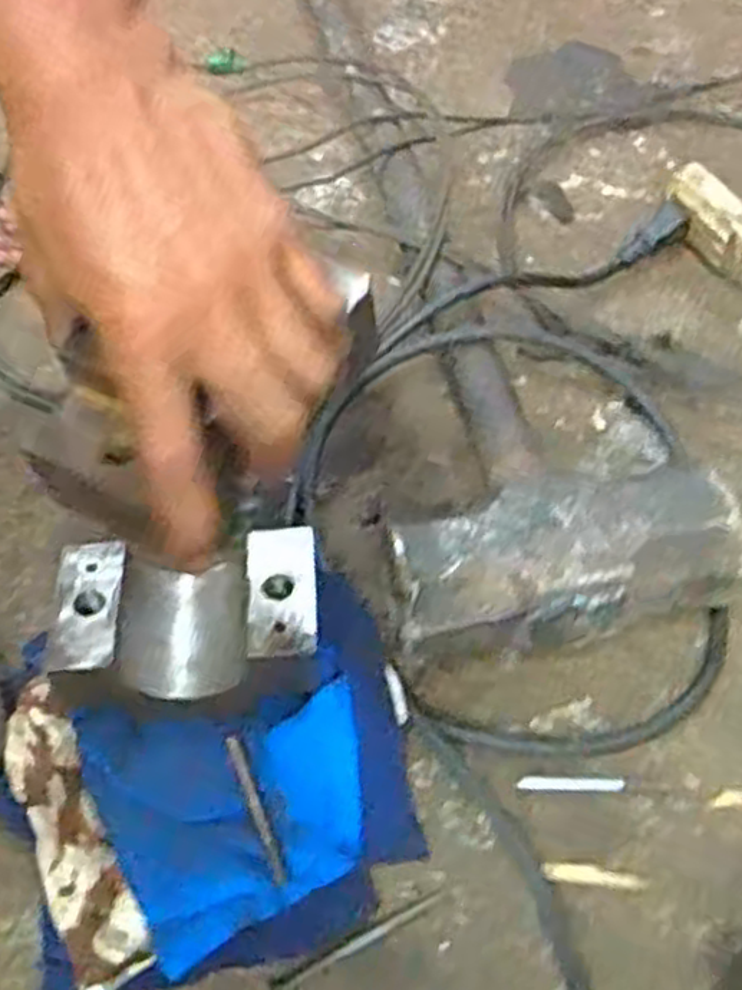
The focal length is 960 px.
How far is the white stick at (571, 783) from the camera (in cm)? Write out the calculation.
Edge pixels: (515, 783), (626, 785)
Real size: about 5.3 cm
Size in the image = sqrt((626 - 515)^2 + (785 - 783)^2) = 111 px
Depth = focal length * real size / size in the image = 960 * 5.3 / 111 = 45.8 cm
